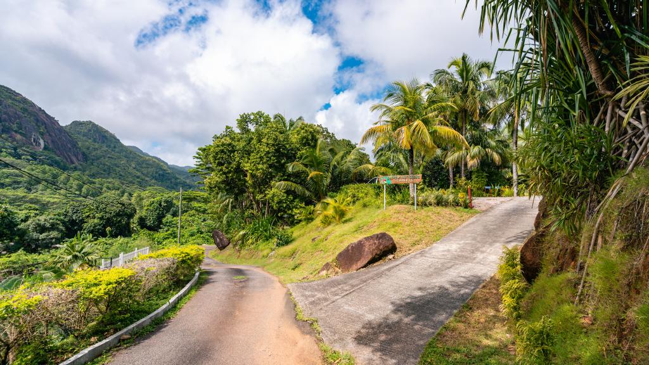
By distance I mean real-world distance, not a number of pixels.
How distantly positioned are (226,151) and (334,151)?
8099 millimetres

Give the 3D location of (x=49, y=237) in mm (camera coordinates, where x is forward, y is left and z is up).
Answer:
(29344, 28203, -5693)

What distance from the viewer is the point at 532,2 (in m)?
3.54

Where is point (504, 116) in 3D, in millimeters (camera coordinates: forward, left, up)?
(20594, -12944, 4726)

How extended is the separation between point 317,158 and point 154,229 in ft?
117

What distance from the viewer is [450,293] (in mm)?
6172

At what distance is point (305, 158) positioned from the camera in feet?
63.8

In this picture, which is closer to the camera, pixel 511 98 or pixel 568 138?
pixel 568 138

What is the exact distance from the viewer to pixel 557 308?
367 cm

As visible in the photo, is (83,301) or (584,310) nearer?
(584,310)

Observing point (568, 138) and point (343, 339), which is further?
point (343, 339)

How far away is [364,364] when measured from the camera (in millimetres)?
4074

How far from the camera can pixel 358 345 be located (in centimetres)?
461

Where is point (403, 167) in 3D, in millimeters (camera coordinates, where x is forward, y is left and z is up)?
(20859, -5758, 1087)

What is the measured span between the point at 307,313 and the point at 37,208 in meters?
55.8

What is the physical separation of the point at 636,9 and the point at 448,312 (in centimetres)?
507

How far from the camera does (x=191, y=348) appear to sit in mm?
4652

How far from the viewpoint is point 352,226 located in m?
13.4

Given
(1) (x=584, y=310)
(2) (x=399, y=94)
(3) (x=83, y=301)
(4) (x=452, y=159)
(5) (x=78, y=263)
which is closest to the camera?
(1) (x=584, y=310)

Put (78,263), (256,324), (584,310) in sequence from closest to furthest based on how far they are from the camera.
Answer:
(584,310) → (256,324) → (78,263)

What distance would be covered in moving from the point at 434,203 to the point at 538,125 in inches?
379

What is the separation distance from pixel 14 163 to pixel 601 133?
274 ft

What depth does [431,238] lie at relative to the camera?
406 inches
